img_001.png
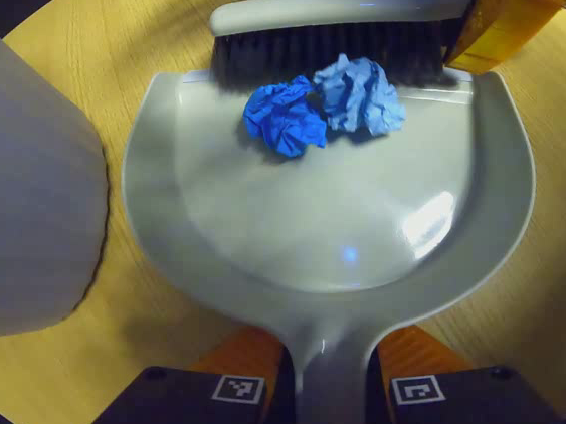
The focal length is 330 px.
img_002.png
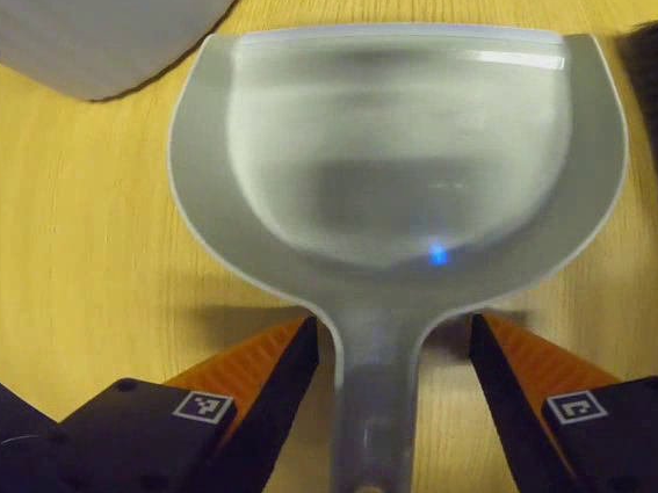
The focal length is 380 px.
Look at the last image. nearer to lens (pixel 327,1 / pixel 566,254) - pixel 566,254
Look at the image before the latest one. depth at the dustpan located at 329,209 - 158mm
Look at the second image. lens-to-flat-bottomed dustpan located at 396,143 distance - 163mm
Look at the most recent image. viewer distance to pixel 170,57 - 192mm
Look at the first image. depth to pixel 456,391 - 64mm
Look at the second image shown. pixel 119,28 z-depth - 141mm
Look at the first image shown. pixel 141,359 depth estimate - 173mm
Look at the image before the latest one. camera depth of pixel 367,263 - 151mm
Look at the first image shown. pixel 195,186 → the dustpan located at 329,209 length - 72mm
